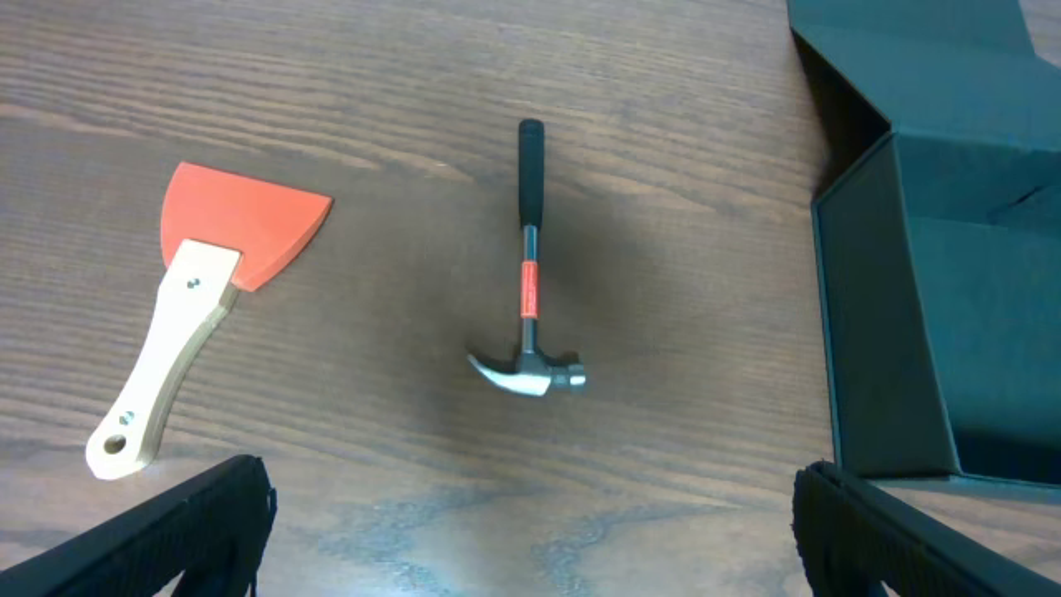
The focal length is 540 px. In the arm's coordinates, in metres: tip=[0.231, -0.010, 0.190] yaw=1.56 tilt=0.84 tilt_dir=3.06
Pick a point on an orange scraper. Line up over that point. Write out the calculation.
Orange scraper: at (241, 223)
Where the gripper would land: (501, 504)
Gap right in the picture ≈ -0.159 m
Gap up in the picture ≈ 0.153 m
Picture right, in the arm's axes = (cos(yaw), sin(yaw)) = (cos(1.56), sin(1.56)) = (0.011, 1.000)
Picture up, in the arm's axes = (-sin(yaw), cos(yaw)) = (-1.000, 0.011)
Move = gap right × picture right + gap up × picture up = -0.159 × (0.011, 1.000) + 0.153 × (-1.000, 0.011) = (-0.155, -0.157) m
New position = tip + move = (0.231, -0.010) + (-0.155, -0.157) = (0.076, -0.167) m
Length of the move = √((-0.155)² + (-0.157)²) = 0.221 m
Lined up before the move (within 0.02 m)? 0.221 ≥ 0.02, so no
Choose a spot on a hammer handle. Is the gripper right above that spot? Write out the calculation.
Hammer handle: at (532, 130)
Where the gripper would land: (501, 504)
Gap right in the picture ≈ 0.013 m
Gap up in the picture ≈ 0.233 m
Picture right, in the arm's axes = (cos(yaw), sin(yaw)) = (cos(1.56), sin(1.56)) = (0.011, 1.000)
Picture up, in the arm's axes = (-sin(yaw), cos(yaw)) = (-1.000, 0.011)
Move = gap right × picture right + gap up × picture up = 0.013 × (0.011, 1.000) + 0.233 × (-1.000, 0.011) = (-0.233, 0.016) m
New position = tip + move = (0.231, -0.010) + (-0.233, 0.016) = (-0.002, 0.006) m
Length of the move = √((-0.233)² + 0.016²) = 0.234 m
Lined up (within 0.02 m)? 0.234 ≥ 0.02, so no
